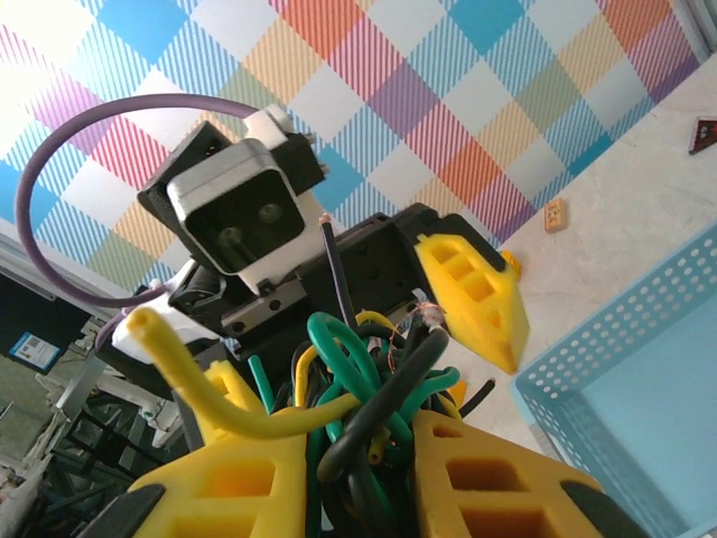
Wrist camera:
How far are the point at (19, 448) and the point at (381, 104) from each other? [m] Approximately 3.26 m.
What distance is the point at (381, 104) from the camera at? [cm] Approximately 69 cm.
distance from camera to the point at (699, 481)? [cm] It's about 39 cm away.
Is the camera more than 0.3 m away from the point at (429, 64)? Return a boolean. True
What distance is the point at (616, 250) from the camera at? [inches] I'd estimate 24 in.
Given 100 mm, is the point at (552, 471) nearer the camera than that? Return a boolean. True
